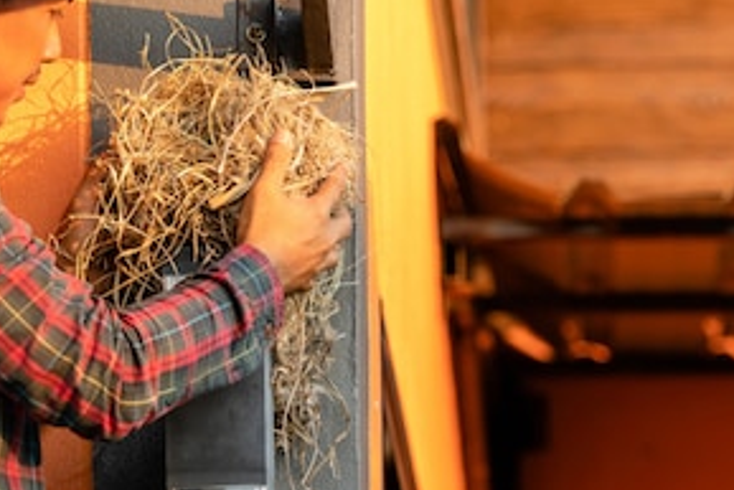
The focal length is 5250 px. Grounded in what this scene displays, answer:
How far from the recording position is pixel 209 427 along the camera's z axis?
22.1 ft

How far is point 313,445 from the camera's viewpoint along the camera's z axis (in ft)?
22.9

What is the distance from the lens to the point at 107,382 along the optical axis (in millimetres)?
5985

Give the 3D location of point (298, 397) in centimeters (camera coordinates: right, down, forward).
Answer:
(-9, 20, 694)

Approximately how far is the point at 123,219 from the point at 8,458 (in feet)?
2.86

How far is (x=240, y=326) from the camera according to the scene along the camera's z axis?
6.29 meters

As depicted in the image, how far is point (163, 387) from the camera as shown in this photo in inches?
240

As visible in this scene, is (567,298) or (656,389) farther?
(656,389)

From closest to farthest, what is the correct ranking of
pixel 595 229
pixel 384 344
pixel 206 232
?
pixel 206 232, pixel 384 344, pixel 595 229

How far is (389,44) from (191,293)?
3.05 meters

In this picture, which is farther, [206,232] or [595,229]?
[595,229]

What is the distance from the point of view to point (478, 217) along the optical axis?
12.4 meters

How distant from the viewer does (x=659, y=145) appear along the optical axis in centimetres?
1602

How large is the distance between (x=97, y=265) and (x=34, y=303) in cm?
102

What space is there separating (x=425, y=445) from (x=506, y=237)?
4.11ft

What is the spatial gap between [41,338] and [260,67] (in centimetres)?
123

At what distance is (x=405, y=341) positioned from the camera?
9.86 meters

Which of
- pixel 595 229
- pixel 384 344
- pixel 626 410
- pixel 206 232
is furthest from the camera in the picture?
pixel 626 410

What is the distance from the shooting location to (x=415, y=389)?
1054 centimetres

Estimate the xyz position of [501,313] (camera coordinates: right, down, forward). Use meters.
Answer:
(0.34, 0.17, 13.33)

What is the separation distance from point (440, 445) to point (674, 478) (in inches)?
136

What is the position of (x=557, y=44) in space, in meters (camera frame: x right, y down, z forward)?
(0.59, -0.62, 16.17)

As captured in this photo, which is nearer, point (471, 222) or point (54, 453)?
point (54, 453)
